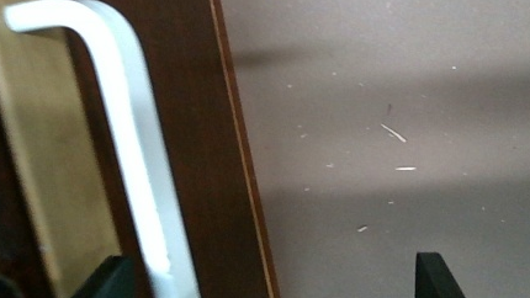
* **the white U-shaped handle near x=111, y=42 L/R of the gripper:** left
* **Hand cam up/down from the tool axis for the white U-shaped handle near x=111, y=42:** up
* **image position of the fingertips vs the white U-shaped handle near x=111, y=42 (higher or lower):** lower
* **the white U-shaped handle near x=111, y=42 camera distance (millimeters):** 129
